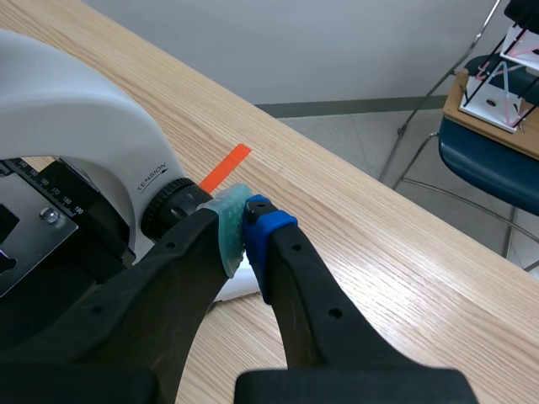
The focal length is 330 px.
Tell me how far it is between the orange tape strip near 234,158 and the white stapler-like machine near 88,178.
About 24.7 cm.
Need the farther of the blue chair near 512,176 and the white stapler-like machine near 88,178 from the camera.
The blue chair.
